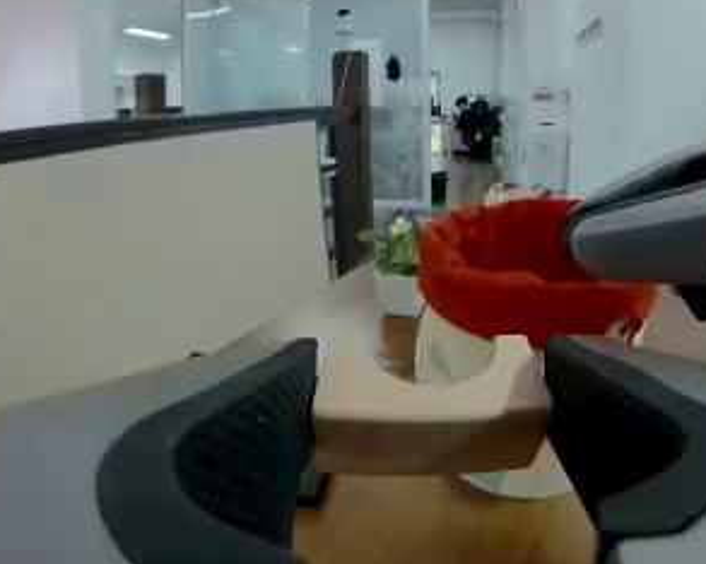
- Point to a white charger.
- I'd need a view that shows the white charger, and this one doesn't.
- Which is farther away in this picture, the spot at pixel (x=608, y=30) or the spot at pixel (x=184, y=34)?
- the spot at pixel (x=184, y=34)
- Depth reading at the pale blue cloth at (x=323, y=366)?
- I don't see the pale blue cloth anywhere in the frame.
